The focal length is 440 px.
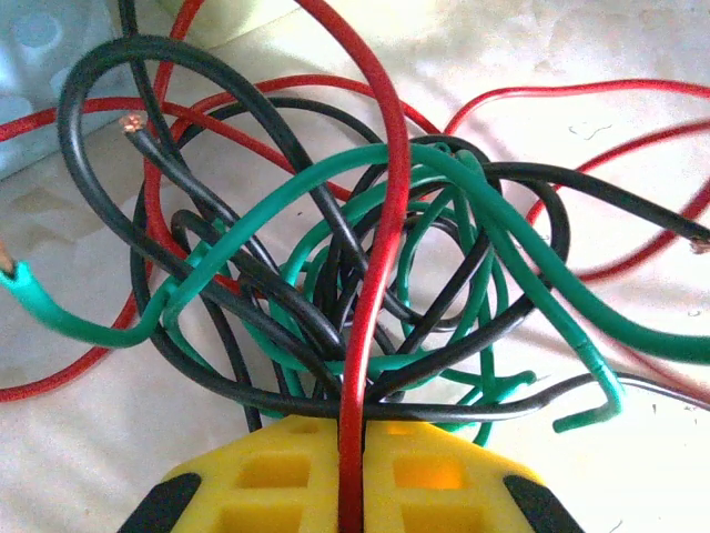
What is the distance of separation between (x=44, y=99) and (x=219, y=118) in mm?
44

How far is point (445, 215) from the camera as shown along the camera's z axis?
12.1cm

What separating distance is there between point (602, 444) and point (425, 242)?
0.248 feet

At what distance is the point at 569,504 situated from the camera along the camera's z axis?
11.5 centimetres

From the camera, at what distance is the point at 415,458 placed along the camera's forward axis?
0.232 ft

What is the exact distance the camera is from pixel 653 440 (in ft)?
0.406

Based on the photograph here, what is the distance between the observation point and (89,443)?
0.103 meters

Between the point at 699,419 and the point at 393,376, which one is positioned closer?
the point at 393,376

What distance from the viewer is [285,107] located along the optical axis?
0.137 meters

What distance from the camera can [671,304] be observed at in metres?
0.138

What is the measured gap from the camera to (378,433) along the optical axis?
76 mm

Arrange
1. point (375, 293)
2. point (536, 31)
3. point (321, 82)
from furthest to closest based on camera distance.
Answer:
point (536, 31) > point (321, 82) > point (375, 293)

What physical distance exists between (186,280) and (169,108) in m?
0.067

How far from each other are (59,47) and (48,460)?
0.307ft

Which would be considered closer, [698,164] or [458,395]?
[458,395]

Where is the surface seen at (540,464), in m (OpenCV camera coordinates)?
(0.052, 0.053, 0.117)

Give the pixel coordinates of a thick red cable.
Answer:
(388, 224)

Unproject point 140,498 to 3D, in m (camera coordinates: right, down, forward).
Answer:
(-0.049, 0.053, 0.101)
